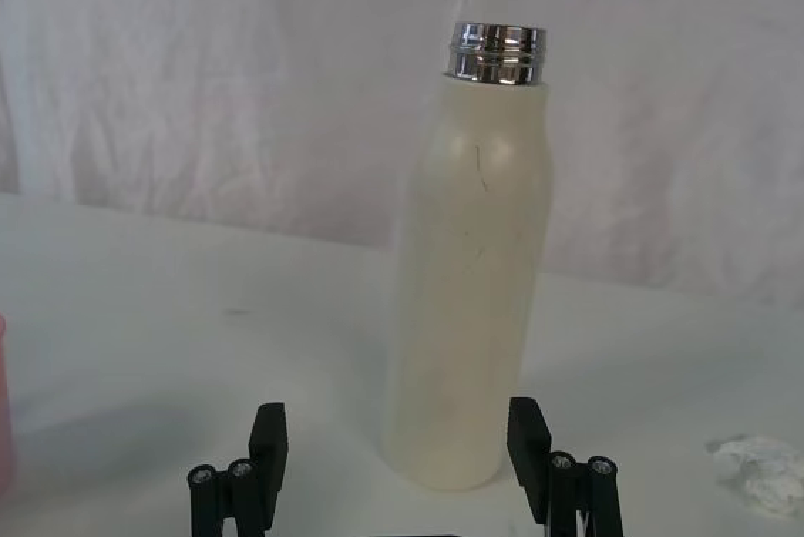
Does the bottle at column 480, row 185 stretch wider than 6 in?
Nope.
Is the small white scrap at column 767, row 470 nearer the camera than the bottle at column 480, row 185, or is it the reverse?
The bottle.
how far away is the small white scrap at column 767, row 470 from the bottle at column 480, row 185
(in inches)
Approx. 9.8 in.
